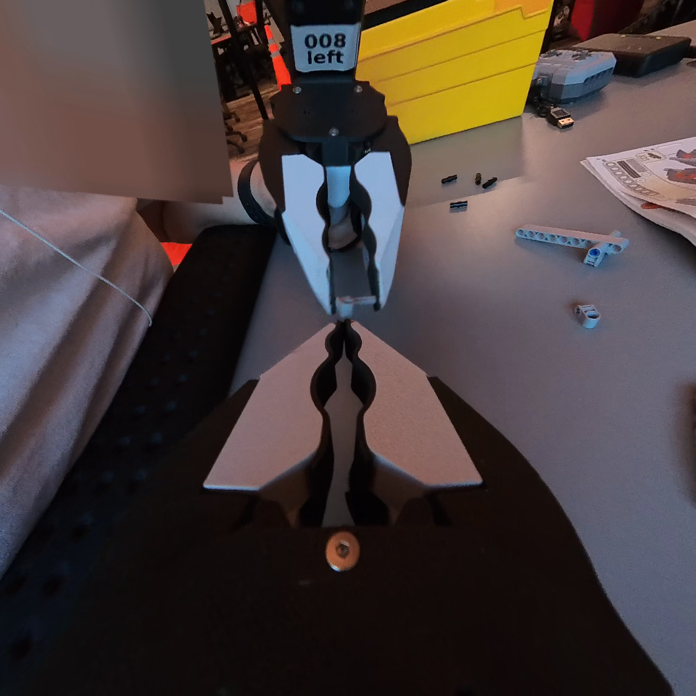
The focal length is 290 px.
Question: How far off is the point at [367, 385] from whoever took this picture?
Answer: Depth: 0.099 m.

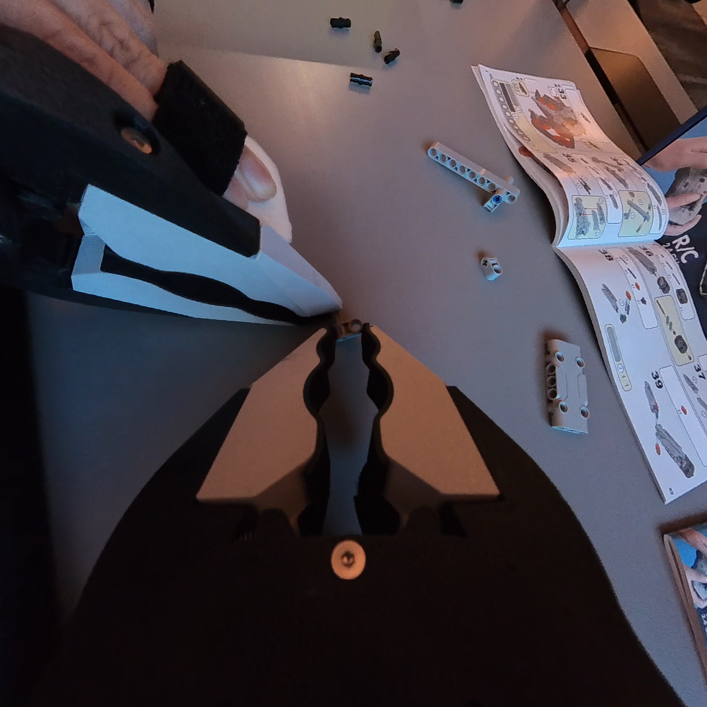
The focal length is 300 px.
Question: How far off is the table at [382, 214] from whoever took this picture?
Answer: Depth: 0.189 m.

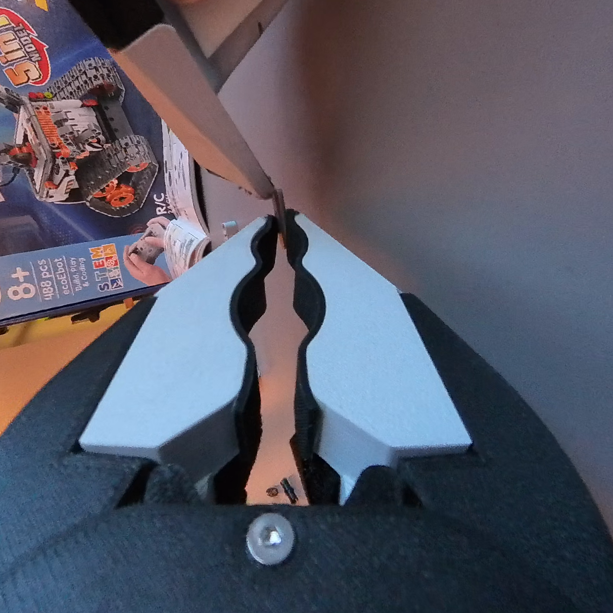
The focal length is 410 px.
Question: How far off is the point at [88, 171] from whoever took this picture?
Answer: Depth: 0.361 m.

